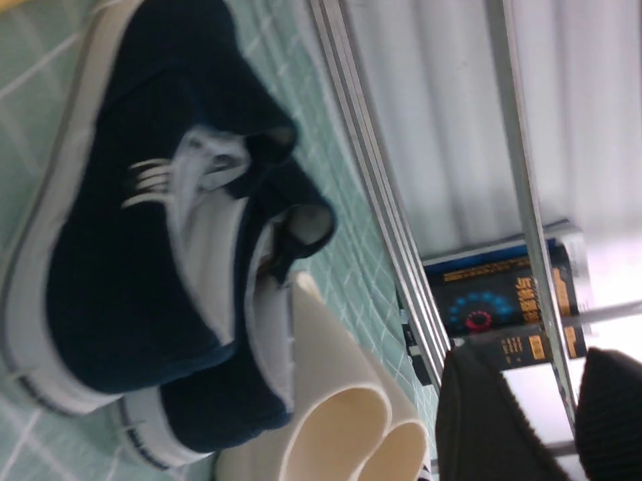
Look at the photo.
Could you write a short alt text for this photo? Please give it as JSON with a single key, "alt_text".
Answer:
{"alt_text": "A tilted close-up of small navy shoes with white soles beside cream-coloured tubes, with a dark printed box near a pale wall in the background."}
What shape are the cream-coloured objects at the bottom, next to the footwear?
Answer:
Hollow cylinders with open round ends
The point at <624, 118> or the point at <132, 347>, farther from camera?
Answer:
point at <624, 118>
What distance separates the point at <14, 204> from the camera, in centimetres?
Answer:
25.4
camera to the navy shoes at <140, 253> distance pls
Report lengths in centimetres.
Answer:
22.0
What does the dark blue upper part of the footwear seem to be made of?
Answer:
Fabric, perhaps canvas
